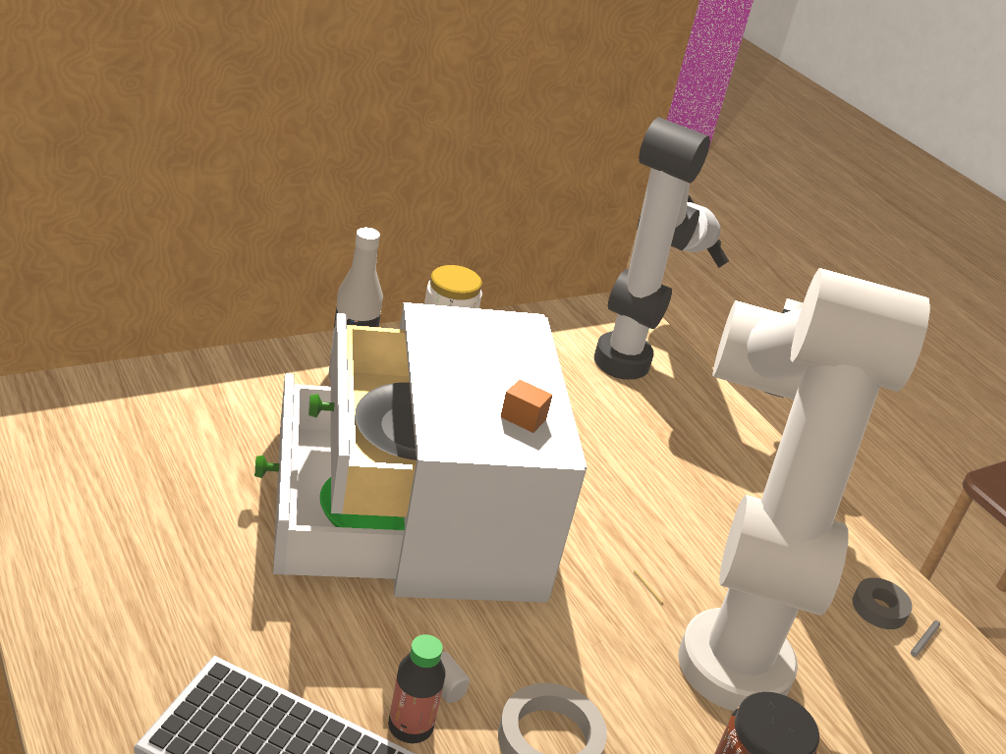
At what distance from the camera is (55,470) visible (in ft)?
4.676

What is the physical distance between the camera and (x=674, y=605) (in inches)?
56.14

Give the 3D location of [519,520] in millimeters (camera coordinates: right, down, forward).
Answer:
(18, 157, 1310)

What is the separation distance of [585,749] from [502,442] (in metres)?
0.327

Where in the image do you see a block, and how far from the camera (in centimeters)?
(526, 405), 130.1 centimeters

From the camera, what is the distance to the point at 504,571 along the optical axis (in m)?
1.354

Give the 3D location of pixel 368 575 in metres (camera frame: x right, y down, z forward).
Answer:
(-0.152, 0.225, 1.358)

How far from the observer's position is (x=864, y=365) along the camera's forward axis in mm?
1163

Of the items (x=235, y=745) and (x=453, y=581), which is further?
(x=453, y=581)

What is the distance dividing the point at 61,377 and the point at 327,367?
35.1 cm

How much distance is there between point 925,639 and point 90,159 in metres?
1.174

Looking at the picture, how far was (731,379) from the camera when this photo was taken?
1468 millimetres

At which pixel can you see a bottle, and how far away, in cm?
(418, 691), 115.6 cm

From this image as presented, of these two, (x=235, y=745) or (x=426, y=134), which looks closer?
(x=235, y=745)

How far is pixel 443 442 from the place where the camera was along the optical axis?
1273mm

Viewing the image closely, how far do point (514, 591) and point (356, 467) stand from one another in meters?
0.253

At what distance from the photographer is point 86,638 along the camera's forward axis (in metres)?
1.235

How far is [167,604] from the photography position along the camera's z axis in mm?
1291

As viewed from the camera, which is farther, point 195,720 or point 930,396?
point 930,396
